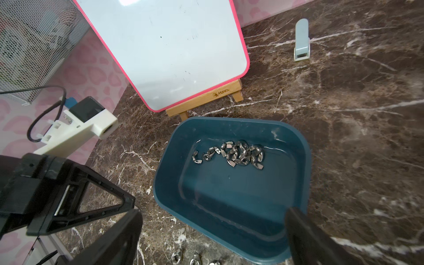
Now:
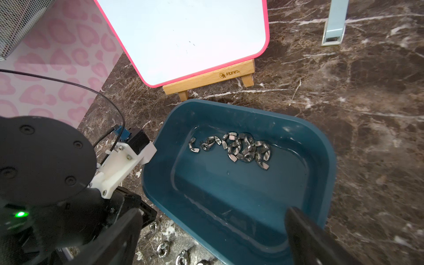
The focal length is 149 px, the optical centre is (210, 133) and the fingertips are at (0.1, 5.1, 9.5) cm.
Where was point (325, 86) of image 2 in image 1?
[301, 93]
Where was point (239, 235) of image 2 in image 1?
[244, 230]
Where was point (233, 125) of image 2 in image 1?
[229, 135]
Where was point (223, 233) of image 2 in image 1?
[229, 230]
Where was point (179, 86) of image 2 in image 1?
[180, 108]
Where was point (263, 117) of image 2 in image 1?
[254, 124]
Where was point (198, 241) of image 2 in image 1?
[212, 238]
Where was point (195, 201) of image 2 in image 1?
[203, 207]
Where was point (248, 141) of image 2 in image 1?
[243, 147]
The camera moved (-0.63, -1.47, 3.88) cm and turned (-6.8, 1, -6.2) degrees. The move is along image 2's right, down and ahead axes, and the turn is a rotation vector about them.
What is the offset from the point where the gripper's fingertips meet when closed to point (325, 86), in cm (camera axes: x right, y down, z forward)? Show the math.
In image 1: (301, 93)
Lens distortion: small
Corrected for the turn = (301, 93) rotated by (6.8, -1, 6.2) degrees = (305, 84)
Shift in x = 305 − 325 = -20 px
Pixels from centre = 305 − 210 = 95 px
Depth = (focal length × move right − pixels from centre × move ahead) ÷ shift = (149 × (-0.63) − 95 × 3.88) ÷ (-20) = (-93.87 − 368.6) ÷ (-20) = -462.47 ÷ (-20) = 23.1 cm
Right of the camera ≈ 17.9 cm
Down from the camera ≈ -6.8 cm
From the fingertips = (right, down, depth) − fingertips = (17.9, -6.8, 23.1) − (0.1, 5.1, 9.5) = (17.8, -11.9, 13.6) cm
If I closed now, would that point be between the fingertips? no
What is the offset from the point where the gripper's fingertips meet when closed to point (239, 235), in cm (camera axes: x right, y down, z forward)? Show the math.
In image 1: (244, 230)
Lens distortion: small
Corrected for the turn = (244, 230) rotated by (6.8, -1, 6.2) degrees = (230, 209)
Shift in y = 209 − 235 = -26 px
Pixels from centre = 209 − 133 = 76 px
Depth = (focal length × move down − pixels from centre × move ahead) ÷ shift = (149 × (-1.47) − 76 × 3.88) ÷ (-26) = (-219.03 − 294.88) ÷ (-26) = -513.91 ÷ (-26) = 19.8 cm
Right of the camera ≈ 3.9 cm
Down from the camera ≈ 12.8 cm
From the fingertips = (right, down, depth) − fingertips = (3.9, 12.8, 19.8) − (0.1, 5.1, 9.5) = (3.8, 7.7, 10.3) cm
If I closed now, would that point be between the fingertips? no
